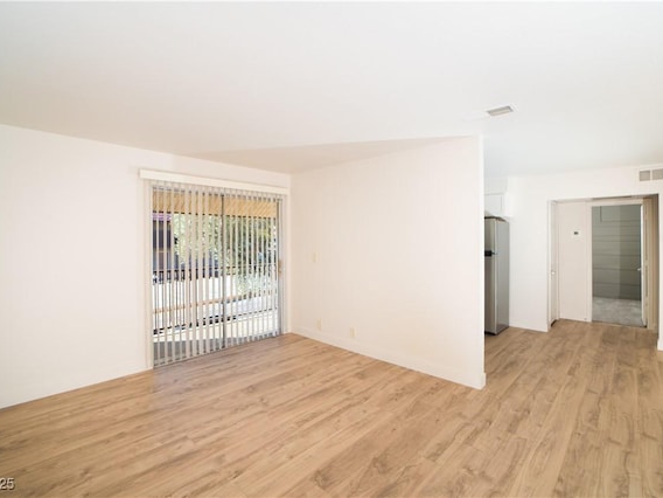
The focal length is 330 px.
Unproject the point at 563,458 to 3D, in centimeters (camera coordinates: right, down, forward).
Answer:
(162, 147, 232)

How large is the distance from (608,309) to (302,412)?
25.3 feet

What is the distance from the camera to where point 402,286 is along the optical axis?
13.3ft

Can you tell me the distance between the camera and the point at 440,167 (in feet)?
12.0

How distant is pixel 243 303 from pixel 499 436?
348 centimetres

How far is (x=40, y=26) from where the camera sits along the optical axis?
159 centimetres

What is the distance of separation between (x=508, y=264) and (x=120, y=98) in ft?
19.6

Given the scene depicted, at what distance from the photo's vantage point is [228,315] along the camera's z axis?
459 cm

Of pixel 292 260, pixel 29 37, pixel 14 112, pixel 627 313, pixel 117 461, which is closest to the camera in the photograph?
pixel 29 37

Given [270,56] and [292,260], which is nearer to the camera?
[270,56]

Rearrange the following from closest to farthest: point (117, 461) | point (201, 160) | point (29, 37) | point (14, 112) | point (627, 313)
point (29, 37), point (117, 461), point (14, 112), point (201, 160), point (627, 313)

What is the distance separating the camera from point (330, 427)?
2.69 metres

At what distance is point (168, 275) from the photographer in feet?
13.0

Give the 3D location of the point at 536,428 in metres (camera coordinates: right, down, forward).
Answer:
(1.66, 1.45, 2.69)

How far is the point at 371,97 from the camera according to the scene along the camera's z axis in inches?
97.1

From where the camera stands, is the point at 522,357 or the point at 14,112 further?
the point at 522,357

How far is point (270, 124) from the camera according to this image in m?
3.01

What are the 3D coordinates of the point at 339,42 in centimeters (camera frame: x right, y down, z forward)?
(4, -112, 176)

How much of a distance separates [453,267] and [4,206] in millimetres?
4468

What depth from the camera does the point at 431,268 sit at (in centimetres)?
377

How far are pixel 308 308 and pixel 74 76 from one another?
13.1ft

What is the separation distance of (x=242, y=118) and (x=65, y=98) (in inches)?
51.5

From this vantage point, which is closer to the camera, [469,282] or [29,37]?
[29,37]
